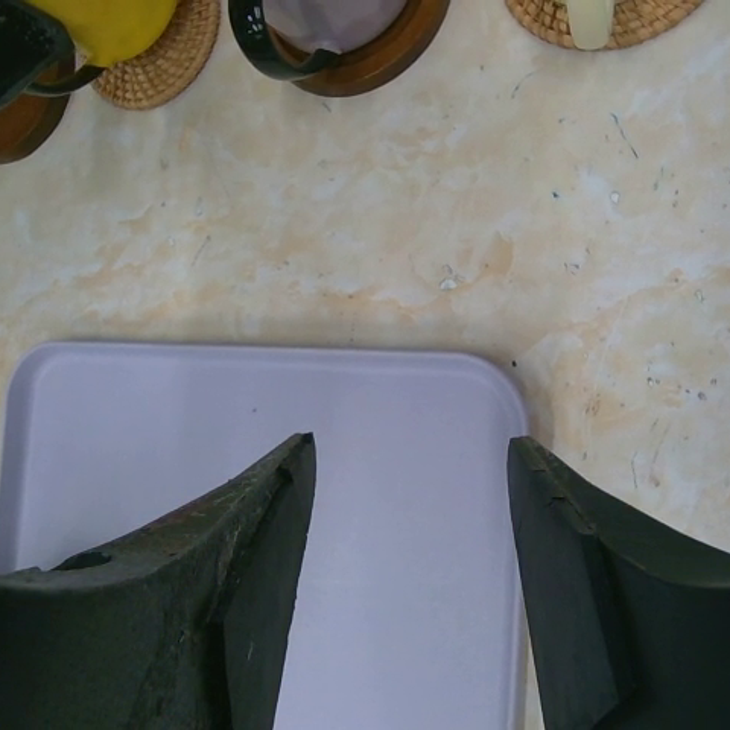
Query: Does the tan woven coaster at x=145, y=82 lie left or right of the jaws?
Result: left
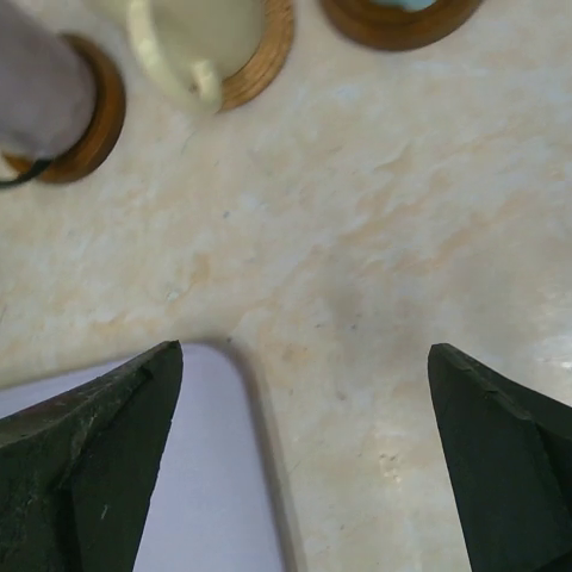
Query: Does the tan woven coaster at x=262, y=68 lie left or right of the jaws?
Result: left
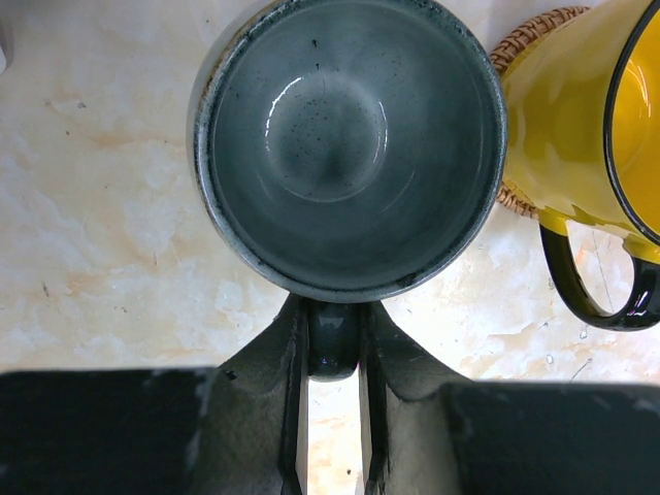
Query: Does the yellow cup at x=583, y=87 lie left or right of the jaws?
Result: right
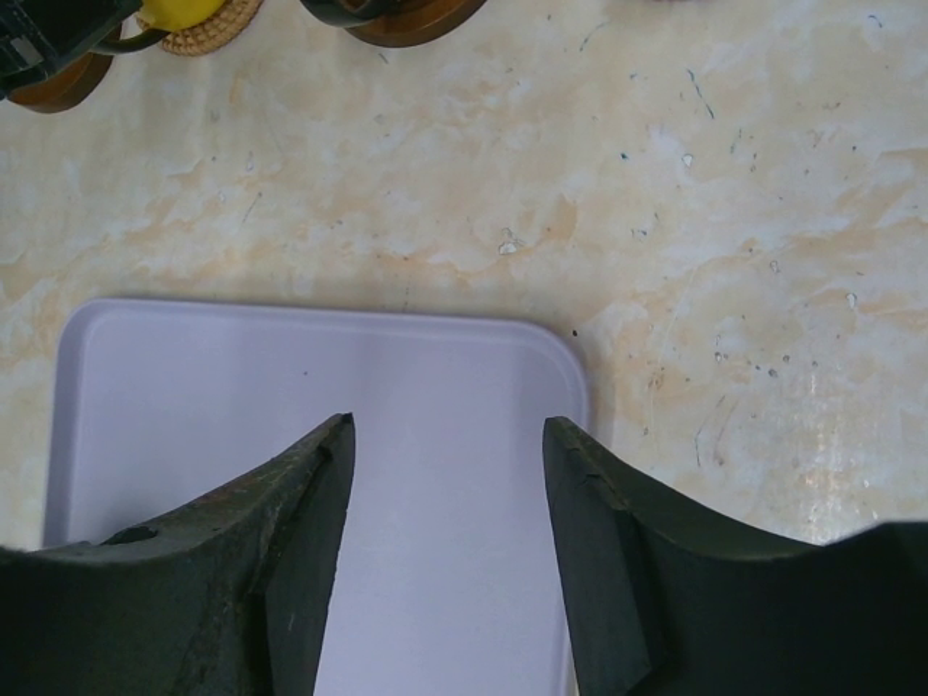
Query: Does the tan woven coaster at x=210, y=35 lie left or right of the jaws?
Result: left
